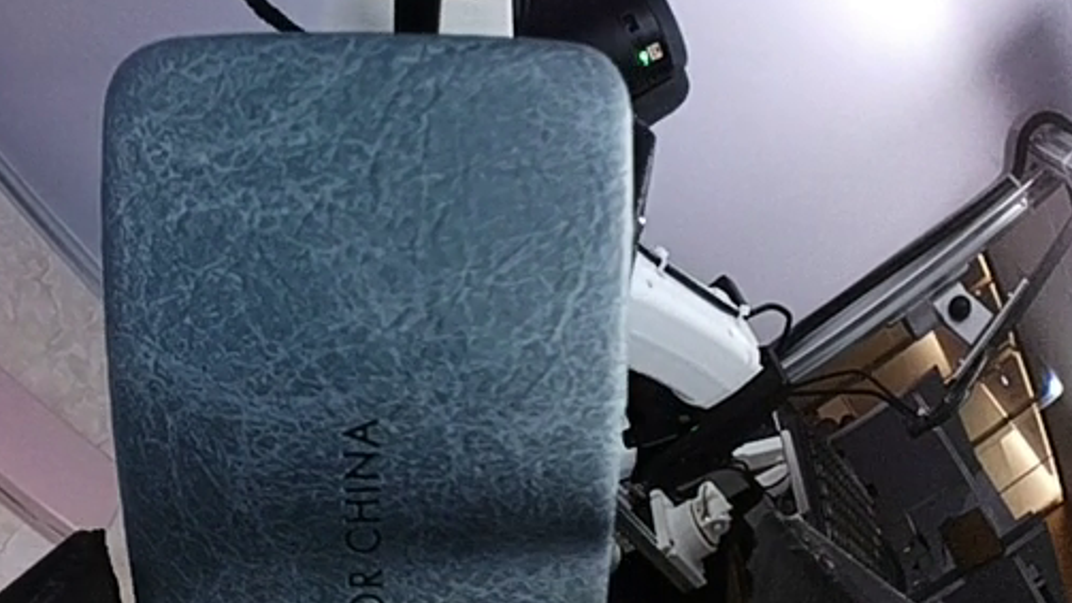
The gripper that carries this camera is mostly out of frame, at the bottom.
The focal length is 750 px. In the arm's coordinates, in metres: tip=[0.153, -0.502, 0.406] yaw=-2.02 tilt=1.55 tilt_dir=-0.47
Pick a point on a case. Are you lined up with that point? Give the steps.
Case: at (363, 373)
Where the gripper would land if lowered straight down: (435, 576)
Error right in the picture ≈ -0.030 m
Error up in the picture ≈ 0.007 m
Picture right, in the arm's axes = (cos(yaw), sin(yaw)) = (cos(-2.02), sin(-2.02)) = (-0.434, -0.901)
Picture up, in the arm's axes = (-sin(yaw), cos(yaw)) = (0.901, -0.434)
Move = error right * picture right + error up * picture up = -0.030 * (-0.434, -0.901) + 0.007 * (0.901, -0.434) = (0.019, 0.024) m
New position = tip + move = (0.153, -0.502) + (0.019, 0.024) = (0.172, -0.478) m
Length of the move = sqrt(0.019^2 + 0.024^2) = 0.031 m
Lined up (within 0.02 m)? 0.031 >= 0.02, so no
